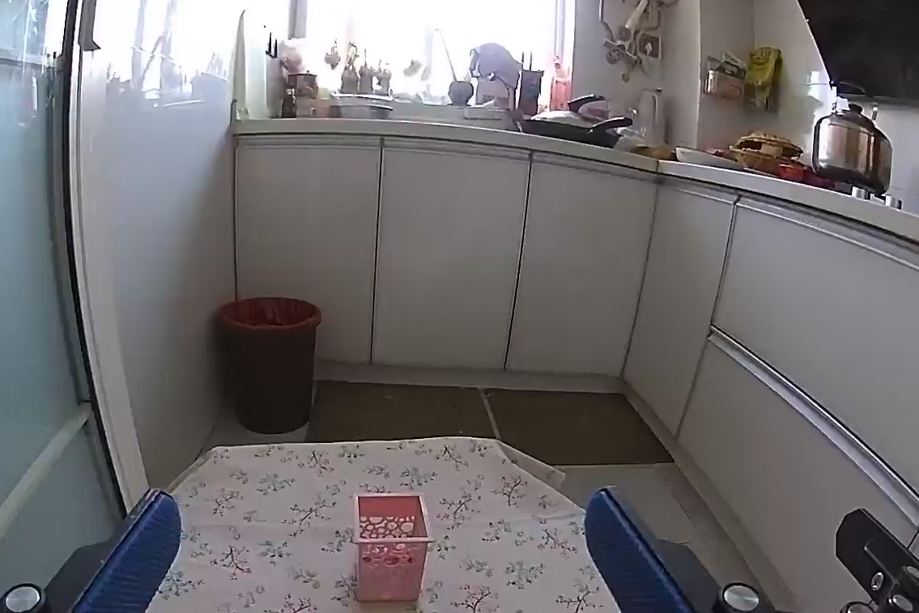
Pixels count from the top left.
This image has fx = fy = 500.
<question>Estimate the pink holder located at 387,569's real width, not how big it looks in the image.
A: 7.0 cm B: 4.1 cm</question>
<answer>A</answer>
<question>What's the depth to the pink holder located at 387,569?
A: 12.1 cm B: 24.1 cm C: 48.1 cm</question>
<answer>C</answer>
